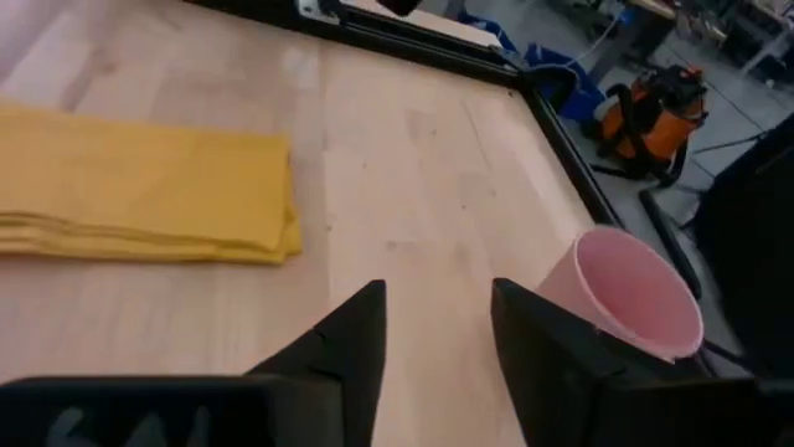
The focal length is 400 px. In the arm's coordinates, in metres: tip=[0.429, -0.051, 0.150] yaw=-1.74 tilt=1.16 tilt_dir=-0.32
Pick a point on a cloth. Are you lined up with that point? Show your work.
Cloth: at (122, 190)
Going straight down, the gripper lands: below the picture
Gap right in the picture ≈ -0.155 m
Gap up in the picture ≈ 0.133 m
Picture right, in the arm's axes = (cos(yaw), sin(yaw)) = (cos(-1.74), sin(-1.74)) = (-0.168, -0.986)
Picture up, in the arm's axes = (-sin(yaw), cos(yaw)) = (0.986, -0.168)
Move = gap right · picture right + gap up · picture up = -0.155 · (-0.168, -0.986) + 0.133 · (0.986, -0.168) = (0.157, 0.130) m
New position = tip + move = (0.429, -0.051) + (0.157, 0.130) = (0.586, 0.079) m
Length of the move = √(0.157² + 0.130²) = 0.204 m
Lined up (within 0.02 m)? 0.204 ≥ 0.02, so no
